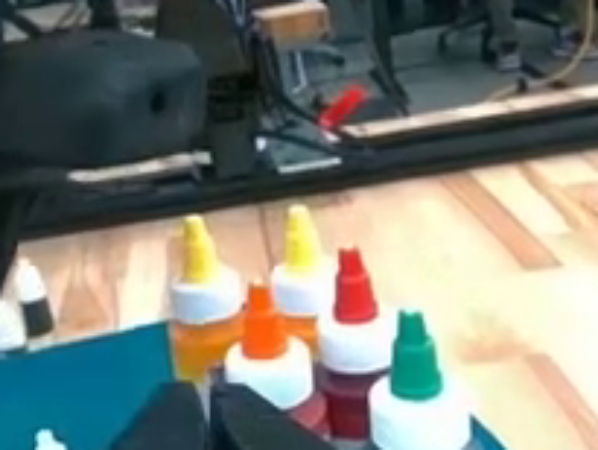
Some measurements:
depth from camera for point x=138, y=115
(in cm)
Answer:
26.1
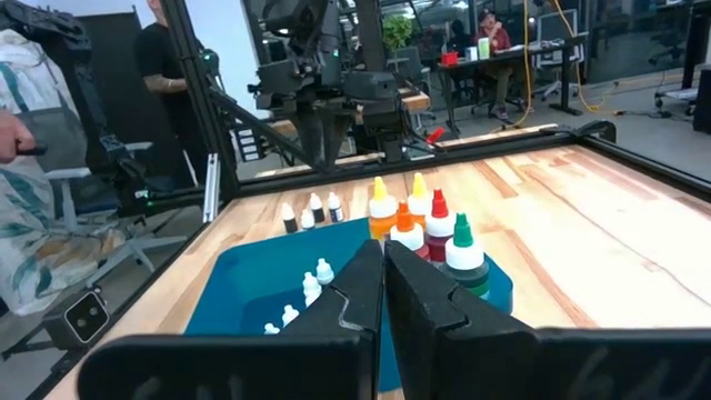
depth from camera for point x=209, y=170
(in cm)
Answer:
74.3
